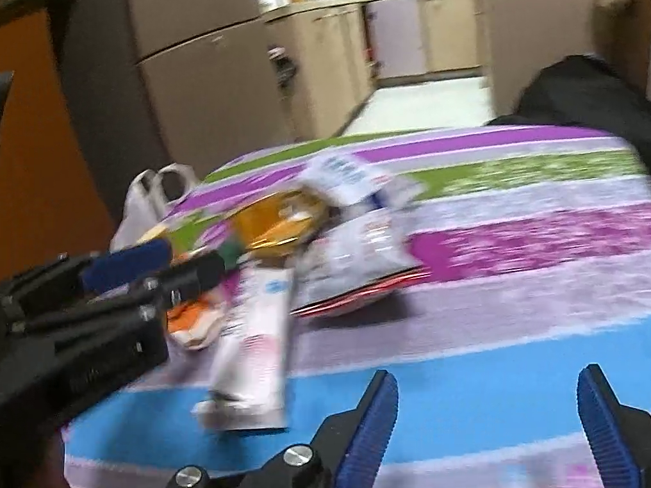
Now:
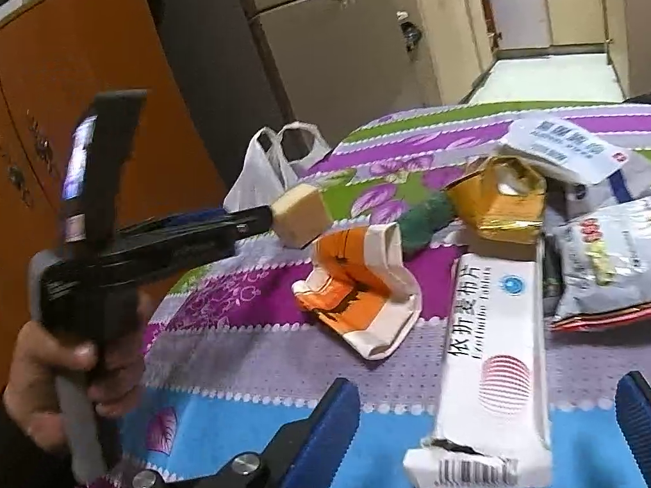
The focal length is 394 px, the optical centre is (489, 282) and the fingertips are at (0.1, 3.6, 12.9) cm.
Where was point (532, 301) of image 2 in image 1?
[285, 297]
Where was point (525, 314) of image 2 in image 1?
[278, 305]
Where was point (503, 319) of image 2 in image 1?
[263, 310]
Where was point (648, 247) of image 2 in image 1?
[358, 247]
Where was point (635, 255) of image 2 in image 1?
[348, 254]
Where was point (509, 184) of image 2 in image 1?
[305, 211]
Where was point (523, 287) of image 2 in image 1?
[280, 287]
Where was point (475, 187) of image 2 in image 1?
[243, 217]
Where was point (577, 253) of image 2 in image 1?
[312, 258]
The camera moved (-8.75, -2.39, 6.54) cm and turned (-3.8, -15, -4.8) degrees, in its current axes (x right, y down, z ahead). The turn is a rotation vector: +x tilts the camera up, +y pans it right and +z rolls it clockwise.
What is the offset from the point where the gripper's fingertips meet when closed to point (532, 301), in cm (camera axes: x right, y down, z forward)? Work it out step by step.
Same point in image 1: (285, 297)
Lens distortion: too large to triangulate
Depth by eye ≈ 18.8 cm
Right of the camera = (x − centre x) × depth ÷ focal length = (532 − 489) × 18.8 ÷ 394 = 2.1 cm
Down from the camera = (y − centre y) × depth ÷ focal length = (301 − 282) × 18.8 ÷ 394 = 0.9 cm
From the fingertips = (right, down, depth) − fingertips = (2.1, 0.9, 18.8) − (0.1, 3.6, 12.9) = (2.0, -2.7, 5.9) cm
If I closed now, would that point be between the fingertips? no
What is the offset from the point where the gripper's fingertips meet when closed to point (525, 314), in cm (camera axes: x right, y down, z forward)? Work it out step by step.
Same point in image 1: (278, 305)
Lens distortion: too large to triangulate
Depth by eye ≈ 18.3 cm
Right of the camera = (x − centre x) × depth ÷ focal length = (525 − 489) × 18.3 ÷ 394 = 1.7 cm
Down from the camera = (y − centre y) × depth ÷ focal length = (314 − 282) × 18.3 ÷ 394 = 1.5 cm
From the fingertips = (right, down, depth) − fingertips = (1.7, 1.5, 18.3) − (0.1, 3.6, 12.9) = (1.6, -2.1, 5.4) cm
If I closed now, would that point be between the fingertips? no
